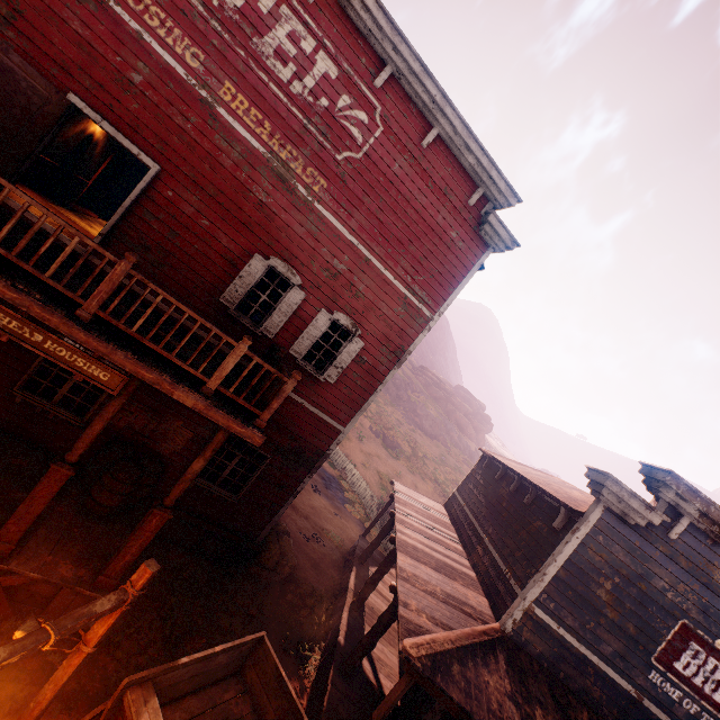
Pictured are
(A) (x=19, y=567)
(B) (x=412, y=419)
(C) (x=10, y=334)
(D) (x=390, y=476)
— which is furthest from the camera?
(B) (x=412, y=419)

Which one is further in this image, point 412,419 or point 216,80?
point 412,419

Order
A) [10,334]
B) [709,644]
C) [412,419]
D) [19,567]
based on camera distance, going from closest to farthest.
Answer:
1. [10,334]
2. [19,567]
3. [709,644]
4. [412,419]

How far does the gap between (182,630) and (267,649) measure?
2171 mm

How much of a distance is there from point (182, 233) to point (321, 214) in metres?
3.07

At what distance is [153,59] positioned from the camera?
270 inches

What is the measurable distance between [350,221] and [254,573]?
9933 millimetres

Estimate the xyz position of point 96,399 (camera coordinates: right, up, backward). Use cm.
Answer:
(-594, -90, -810)

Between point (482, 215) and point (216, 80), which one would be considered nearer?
point (216, 80)

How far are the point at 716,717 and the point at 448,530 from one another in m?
6.64

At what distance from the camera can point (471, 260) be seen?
10.1 m

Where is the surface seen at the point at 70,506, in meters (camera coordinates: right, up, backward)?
(-5.70, -2.89, -7.08)

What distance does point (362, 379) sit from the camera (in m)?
9.90

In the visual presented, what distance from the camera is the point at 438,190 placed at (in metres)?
9.28

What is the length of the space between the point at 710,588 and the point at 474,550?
5.06 metres

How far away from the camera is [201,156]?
749 cm

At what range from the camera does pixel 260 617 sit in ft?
30.7

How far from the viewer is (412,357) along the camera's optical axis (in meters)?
65.8

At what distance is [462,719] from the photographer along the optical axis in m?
5.48

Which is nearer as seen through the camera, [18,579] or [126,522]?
[18,579]

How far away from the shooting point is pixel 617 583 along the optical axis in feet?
24.1

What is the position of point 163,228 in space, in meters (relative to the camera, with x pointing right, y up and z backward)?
(-4.13, 2.76, -7.57)

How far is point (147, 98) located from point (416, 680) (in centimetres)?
1129
